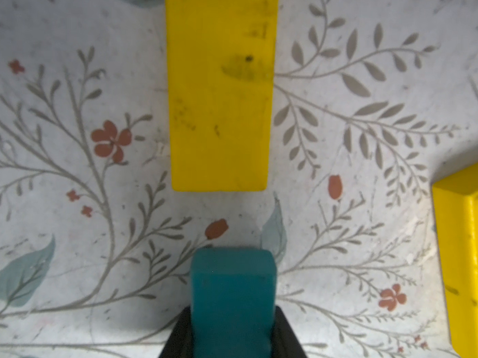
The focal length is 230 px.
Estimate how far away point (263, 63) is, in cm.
6.2
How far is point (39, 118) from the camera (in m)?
0.071
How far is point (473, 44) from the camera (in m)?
0.081
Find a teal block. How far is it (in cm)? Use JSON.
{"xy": [232, 274], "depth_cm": 7.4}
